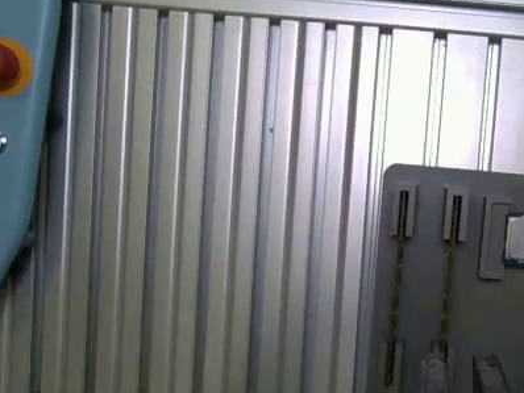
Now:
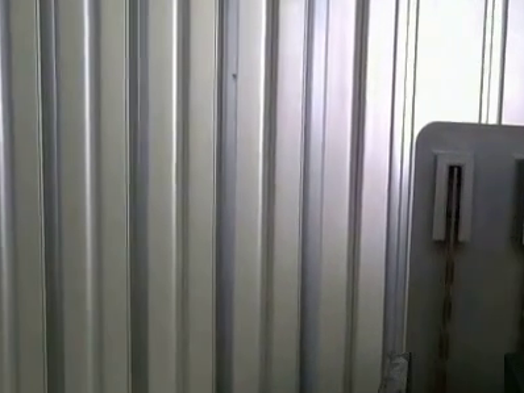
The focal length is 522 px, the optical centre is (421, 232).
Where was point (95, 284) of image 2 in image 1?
[173, 257]
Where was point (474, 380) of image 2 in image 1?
[414, 325]
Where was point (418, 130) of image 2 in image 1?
[385, 168]
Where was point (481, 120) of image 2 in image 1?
[424, 163]
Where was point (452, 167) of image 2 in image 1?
[402, 192]
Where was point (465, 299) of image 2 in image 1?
[410, 273]
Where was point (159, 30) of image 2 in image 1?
[226, 98]
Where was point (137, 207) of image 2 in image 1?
[204, 208]
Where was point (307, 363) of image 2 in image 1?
[308, 312]
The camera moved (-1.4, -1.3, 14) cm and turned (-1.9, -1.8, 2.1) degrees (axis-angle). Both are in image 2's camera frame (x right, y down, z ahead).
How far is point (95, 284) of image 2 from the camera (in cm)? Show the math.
In image 1: (173, 257)
Lens distortion: small
With the camera's turn undone = (173, 257) rotated by (1.9, 1.8, -2.1) degrees = (194, 248)
Disparity in x = 194 - 95 = 99 px
Pixels from centre = 194 - 421 = -227 px
Depth = (focal length · move right - pixels from centre · move ahead) / disparity = (522 · (-1.4) - (-227) · 14) / 99 = (-730.8 - (-3178)) / 99 = 2447.2 / 99 = 24.7 cm
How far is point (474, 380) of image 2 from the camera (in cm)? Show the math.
In image 1: (414, 325)
Lens distortion: small
With the camera's turn undone = (414, 325) rotated by (1.9, 1.8, -2.1) degrees = (433, 307)
Disparity in y = 307 - 380 = -73 px
Pixels from centre = 307 - 232 = 75 px
Depth = (focal length · move down - pixels from centre · move ahead) / disparity = (522 · (-1.3) - 75 · 14) / (-73) = (-678.6 - 1050) / (-73) = -1728.6 / (-73) = 23.7 cm
